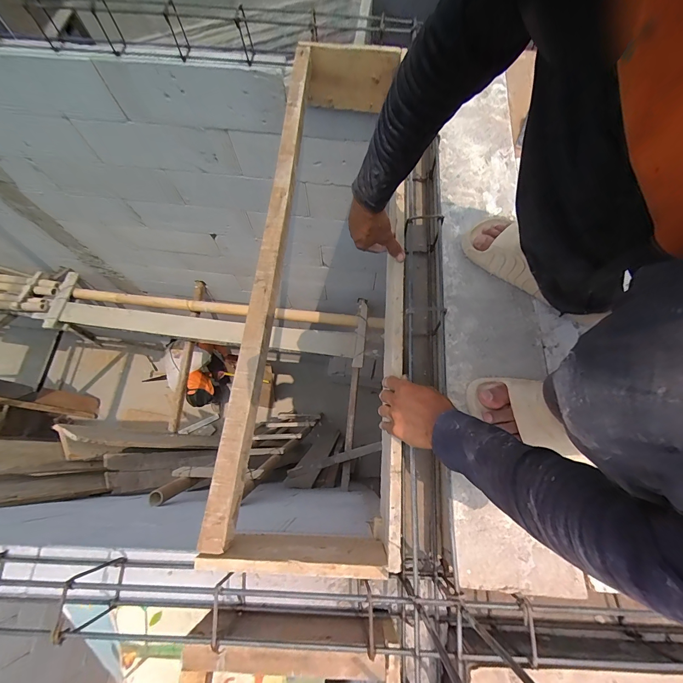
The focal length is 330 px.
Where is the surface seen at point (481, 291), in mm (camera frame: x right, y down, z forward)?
(263, -94, 613)

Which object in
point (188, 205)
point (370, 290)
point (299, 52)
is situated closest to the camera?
point (299, 52)

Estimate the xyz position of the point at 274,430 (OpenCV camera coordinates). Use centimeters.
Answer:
(-53.4, 71.0, 261.9)

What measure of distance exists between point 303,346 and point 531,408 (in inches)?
63.34

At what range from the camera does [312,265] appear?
1851mm

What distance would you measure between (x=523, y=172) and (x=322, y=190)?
1026 mm

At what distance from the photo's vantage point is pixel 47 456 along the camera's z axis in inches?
49.21

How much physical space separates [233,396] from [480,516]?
424 millimetres

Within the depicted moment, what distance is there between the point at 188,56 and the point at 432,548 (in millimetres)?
1406

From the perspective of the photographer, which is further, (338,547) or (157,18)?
(157,18)

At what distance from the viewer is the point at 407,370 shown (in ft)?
1.845

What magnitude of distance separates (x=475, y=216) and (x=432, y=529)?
598 millimetres

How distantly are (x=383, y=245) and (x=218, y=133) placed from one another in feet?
3.122

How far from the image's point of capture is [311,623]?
1.607 ft

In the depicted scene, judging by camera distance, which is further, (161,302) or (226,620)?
(161,302)

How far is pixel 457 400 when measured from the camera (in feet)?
1.789

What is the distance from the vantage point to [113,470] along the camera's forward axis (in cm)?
137.4

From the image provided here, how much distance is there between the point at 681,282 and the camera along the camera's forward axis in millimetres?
163

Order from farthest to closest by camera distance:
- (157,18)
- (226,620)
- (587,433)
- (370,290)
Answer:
1. (370,290)
2. (157,18)
3. (226,620)
4. (587,433)

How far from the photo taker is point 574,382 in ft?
0.659

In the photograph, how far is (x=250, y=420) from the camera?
55.6cm

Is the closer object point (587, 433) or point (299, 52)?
point (587, 433)

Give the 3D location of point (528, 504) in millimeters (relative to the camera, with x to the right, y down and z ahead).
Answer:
(170, 148, 298)
